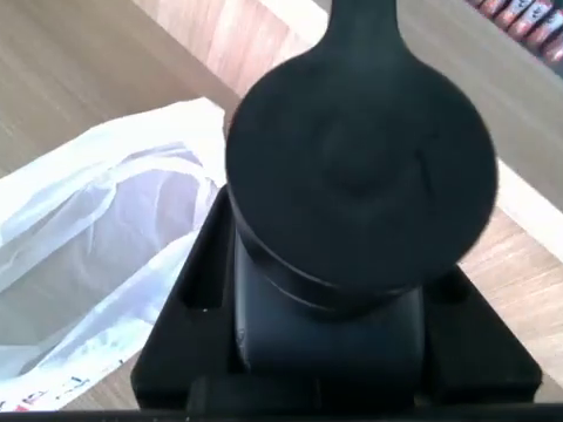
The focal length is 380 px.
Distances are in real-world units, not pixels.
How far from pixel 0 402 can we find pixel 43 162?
0.207 metres

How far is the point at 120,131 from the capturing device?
1.348ft

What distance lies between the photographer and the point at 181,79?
0.487m

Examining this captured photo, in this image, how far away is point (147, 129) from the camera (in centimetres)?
43.0

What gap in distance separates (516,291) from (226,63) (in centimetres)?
40.0

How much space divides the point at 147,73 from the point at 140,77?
0.045 ft

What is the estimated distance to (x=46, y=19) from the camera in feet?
1.565

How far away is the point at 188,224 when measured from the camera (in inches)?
16.84

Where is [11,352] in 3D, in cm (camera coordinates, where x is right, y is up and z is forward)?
(-22.9, -12.0, 31.5)

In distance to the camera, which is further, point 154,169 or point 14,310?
point 154,169

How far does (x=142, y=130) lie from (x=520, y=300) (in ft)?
1.450

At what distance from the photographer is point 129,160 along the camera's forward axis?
1.401 feet

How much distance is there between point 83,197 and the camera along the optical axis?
0.396 m

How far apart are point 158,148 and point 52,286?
18.9 cm

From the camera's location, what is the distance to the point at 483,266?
0.394 m

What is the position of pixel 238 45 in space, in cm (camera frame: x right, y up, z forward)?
(-4.7, 18.4, 42.0)

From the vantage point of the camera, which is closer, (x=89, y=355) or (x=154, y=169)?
(x=89, y=355)

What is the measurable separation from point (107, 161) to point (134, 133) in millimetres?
45

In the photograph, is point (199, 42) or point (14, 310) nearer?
point (14, 310)

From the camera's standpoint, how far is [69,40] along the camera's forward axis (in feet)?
1.558

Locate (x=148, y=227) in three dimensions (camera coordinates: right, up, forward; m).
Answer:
(-0.145, -0.018, 0.413)
